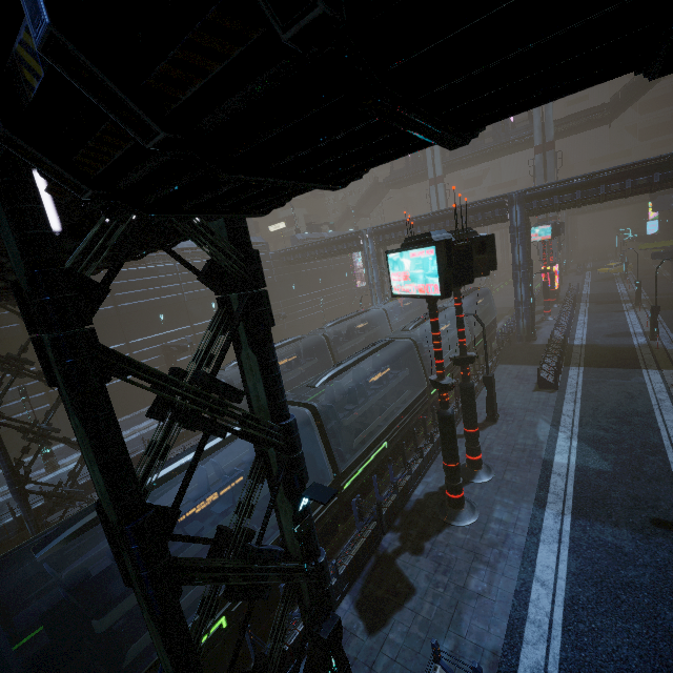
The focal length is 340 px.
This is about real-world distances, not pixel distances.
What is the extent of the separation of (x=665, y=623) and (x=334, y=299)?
4605cm

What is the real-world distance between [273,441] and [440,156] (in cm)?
5499

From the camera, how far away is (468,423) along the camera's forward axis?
43.2 feet

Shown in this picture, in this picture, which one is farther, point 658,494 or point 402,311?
point 402,311

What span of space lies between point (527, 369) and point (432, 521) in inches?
604

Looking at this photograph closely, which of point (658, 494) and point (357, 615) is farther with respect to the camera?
point (658, 494)

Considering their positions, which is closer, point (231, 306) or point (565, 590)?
point (231, 306)

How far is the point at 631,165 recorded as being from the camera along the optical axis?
22875 mm

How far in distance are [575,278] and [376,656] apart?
207 ft

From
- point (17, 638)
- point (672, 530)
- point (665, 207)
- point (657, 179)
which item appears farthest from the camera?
point (665, 207)

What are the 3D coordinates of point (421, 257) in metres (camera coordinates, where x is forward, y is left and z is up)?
(9.41, -2.37, 2.22)

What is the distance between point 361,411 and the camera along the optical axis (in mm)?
13438

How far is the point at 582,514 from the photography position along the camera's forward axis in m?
10.9

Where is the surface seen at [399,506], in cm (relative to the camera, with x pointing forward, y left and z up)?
(1238, -230, -625)

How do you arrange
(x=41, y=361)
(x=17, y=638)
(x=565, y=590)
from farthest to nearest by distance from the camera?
(x=17, y=638) > (x=565, y=590) > (x=41, y=361)

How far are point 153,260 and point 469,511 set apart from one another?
3157cm

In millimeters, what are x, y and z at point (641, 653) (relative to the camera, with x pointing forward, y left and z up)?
(7258, -6589, -6838)

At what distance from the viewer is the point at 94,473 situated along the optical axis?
4.19 metres

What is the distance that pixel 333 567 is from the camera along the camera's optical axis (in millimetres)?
9336

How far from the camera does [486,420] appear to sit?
17359mm

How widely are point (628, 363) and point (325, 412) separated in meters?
20.0

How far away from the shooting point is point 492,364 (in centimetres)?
2341

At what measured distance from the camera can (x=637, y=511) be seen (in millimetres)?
10672
